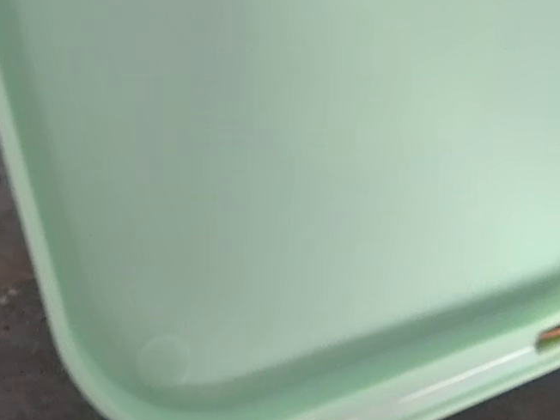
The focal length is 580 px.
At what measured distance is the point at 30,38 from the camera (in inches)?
2.76

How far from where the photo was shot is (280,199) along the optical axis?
82mm

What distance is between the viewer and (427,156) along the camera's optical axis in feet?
0.289

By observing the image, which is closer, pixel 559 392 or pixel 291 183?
pixel 291 183

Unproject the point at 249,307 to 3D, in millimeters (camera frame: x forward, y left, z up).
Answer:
(83, 5, -13)

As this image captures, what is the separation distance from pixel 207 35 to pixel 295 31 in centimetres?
1.2

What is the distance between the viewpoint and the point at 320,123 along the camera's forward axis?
0.268ft

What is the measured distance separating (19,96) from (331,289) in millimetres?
50

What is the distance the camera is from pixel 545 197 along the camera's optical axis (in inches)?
3.92

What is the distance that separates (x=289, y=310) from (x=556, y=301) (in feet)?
0.156

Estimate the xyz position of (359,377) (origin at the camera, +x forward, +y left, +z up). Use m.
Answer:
(0.087, -0.012, -0.024)

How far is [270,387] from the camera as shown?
8.5cm

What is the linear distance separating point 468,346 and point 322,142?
0.038 meters

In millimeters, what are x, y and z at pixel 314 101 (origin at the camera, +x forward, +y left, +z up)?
(81, -4, 13)

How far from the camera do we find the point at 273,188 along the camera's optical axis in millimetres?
81

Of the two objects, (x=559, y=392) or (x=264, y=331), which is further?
(x=559, y=392)

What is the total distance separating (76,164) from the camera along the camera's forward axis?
73 millimetres

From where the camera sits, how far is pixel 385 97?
0.084 metres

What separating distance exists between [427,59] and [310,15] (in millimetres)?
19

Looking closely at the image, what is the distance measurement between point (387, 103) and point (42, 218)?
1.95 inches
